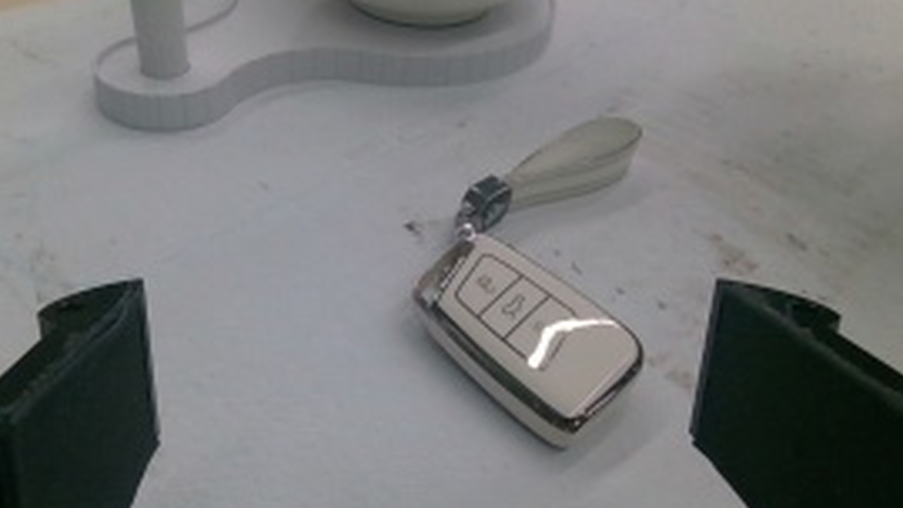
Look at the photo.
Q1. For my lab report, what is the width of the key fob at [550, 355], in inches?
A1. 1.5 in

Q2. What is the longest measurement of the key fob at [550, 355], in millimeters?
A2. 63 mm

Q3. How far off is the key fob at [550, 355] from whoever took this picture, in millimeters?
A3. 200 mm

